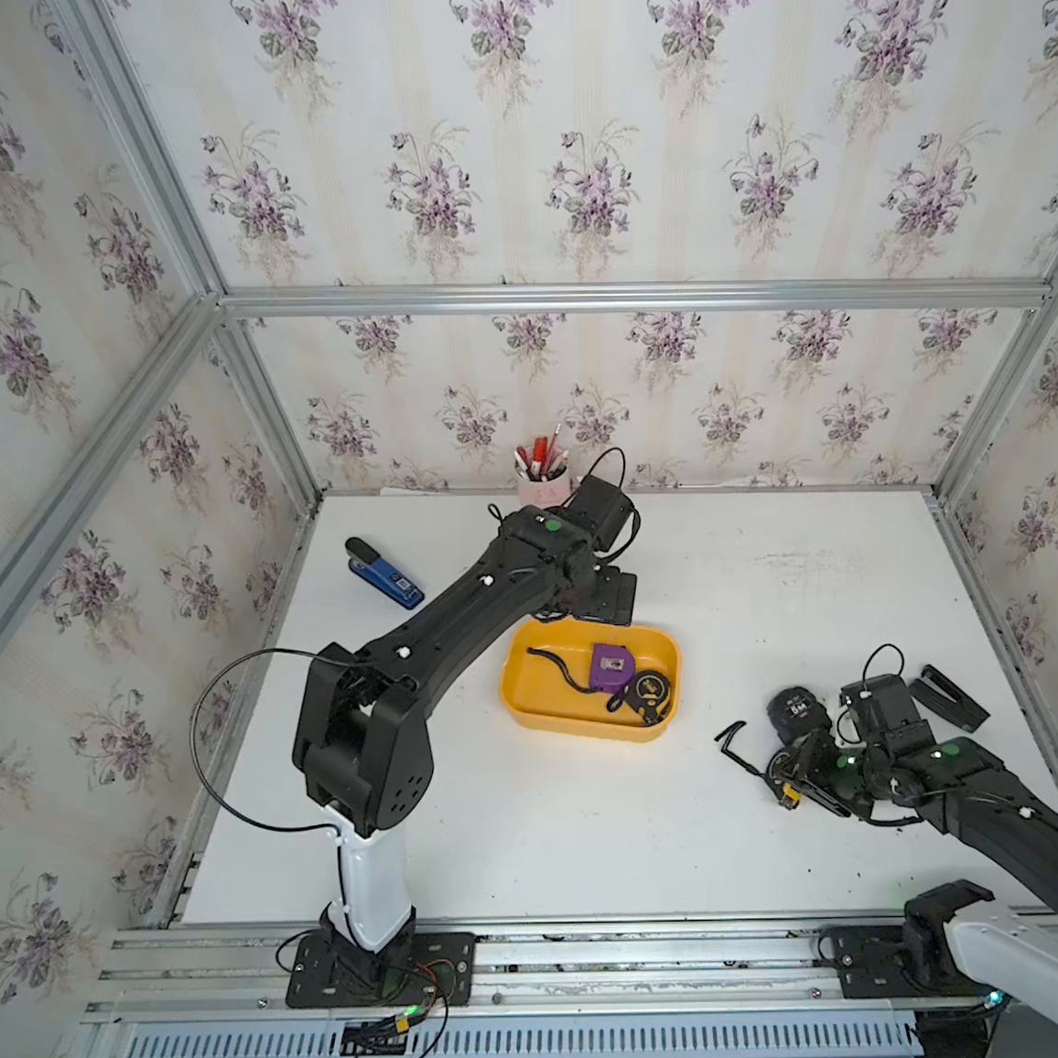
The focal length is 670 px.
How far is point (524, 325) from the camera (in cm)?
103.0
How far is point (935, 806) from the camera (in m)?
0.600
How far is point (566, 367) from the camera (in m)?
1.083
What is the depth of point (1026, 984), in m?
0.557
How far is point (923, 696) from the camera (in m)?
0.958
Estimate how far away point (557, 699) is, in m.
0.963
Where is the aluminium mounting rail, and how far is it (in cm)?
(688, 997), 73.9 cm
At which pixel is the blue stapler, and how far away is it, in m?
(370, 566), 1.077 m
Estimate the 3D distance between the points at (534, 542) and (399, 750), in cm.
22.1
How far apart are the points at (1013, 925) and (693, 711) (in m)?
0.445
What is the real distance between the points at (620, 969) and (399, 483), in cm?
87.6
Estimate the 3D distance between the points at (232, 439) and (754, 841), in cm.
96.1
